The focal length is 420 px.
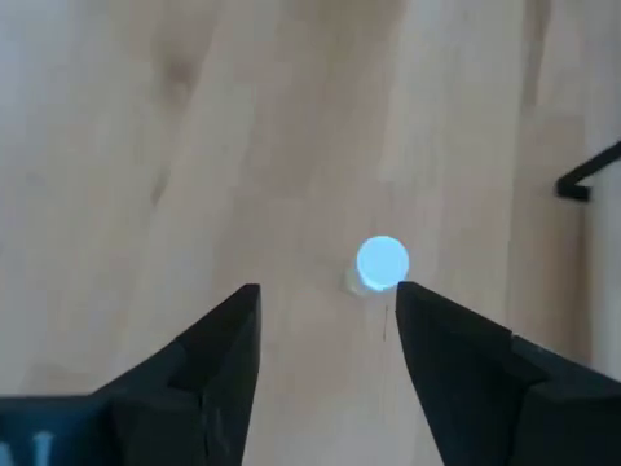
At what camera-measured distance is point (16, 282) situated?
259 mm

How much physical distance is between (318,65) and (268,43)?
0.043 meters

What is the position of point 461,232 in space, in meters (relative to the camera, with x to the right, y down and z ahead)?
(0.101, -0.001, 0.285)

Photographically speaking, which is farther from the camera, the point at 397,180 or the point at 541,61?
the point at 541,61

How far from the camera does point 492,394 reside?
0.065 meters

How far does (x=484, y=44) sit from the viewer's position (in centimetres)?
32.7

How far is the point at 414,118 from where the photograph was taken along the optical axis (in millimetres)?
306

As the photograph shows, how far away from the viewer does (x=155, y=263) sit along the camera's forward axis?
10.53 inches

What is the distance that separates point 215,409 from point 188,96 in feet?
0.922

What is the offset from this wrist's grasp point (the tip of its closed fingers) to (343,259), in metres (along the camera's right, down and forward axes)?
(0.015, 0.000, 0.166)

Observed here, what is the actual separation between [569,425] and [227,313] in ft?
0.188

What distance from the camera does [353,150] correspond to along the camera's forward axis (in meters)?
0.297

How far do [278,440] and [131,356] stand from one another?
0.336ft

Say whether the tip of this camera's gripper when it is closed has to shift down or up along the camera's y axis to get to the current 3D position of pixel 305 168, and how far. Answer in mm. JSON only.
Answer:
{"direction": "up", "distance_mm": 62}

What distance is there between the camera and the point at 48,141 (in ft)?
0.935

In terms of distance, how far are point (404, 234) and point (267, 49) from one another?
173mm

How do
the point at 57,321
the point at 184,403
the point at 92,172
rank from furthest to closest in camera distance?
the point at 92,172 → the point at 57,321 → the point at 184,403

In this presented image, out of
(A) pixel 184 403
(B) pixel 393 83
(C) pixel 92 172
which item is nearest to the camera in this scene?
(A) pixel 184 403

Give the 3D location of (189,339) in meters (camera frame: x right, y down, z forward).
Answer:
(-0.021, 0.018, 0.071)

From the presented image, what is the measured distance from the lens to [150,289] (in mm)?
263

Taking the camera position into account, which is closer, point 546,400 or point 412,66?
point 546,400

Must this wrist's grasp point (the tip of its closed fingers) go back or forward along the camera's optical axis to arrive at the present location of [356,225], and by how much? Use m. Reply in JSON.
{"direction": "forward", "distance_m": 0.172}

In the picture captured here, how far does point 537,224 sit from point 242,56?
244 mm

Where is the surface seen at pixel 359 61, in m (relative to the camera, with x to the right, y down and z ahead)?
(0.036, -0.130, 0.316)

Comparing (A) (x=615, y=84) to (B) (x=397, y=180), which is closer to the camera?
(B) (x=397, y=180)

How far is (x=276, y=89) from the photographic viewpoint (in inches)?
12.04

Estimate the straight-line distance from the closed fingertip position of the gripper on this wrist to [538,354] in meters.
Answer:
0.052
